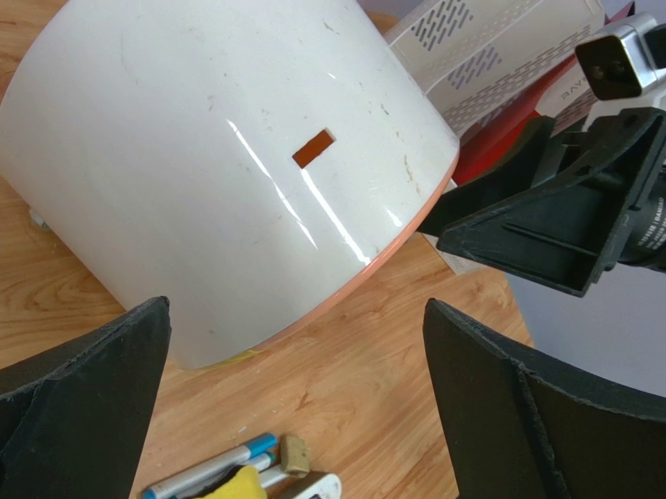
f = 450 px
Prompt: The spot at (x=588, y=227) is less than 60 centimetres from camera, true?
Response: yes

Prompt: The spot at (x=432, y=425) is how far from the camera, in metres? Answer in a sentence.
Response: The z-distance from the camera to the spot at (x=432, y=425) is 0.568 metres.

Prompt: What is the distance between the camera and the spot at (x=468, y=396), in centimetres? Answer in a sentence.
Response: The camera is separated from the spot at (x=468, y=396) by 11.1 centimetres.

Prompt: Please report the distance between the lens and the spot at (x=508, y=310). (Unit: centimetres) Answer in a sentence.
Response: The camera sees the spot at (x=508, y=310) at a depth of 78.5 centimetres.

